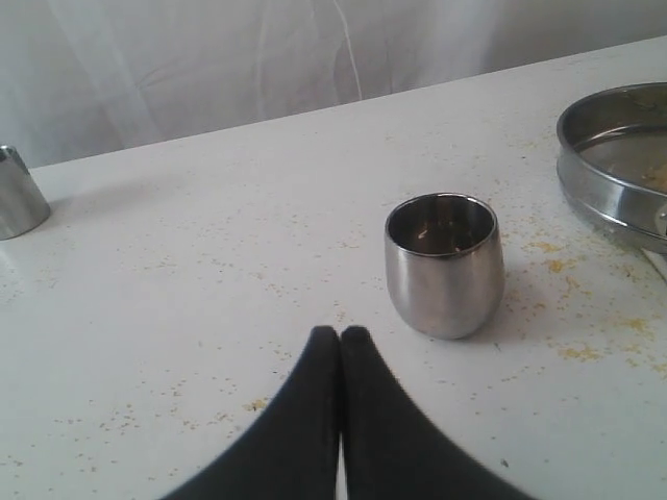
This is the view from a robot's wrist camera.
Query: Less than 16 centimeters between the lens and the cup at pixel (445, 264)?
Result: no
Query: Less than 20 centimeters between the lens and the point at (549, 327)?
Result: no
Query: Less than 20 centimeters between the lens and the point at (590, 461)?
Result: no
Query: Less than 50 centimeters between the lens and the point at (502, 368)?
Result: yes
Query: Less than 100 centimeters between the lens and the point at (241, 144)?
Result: yes
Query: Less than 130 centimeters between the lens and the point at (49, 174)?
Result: yes
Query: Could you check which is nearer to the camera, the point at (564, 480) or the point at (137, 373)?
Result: point at (564, 480)
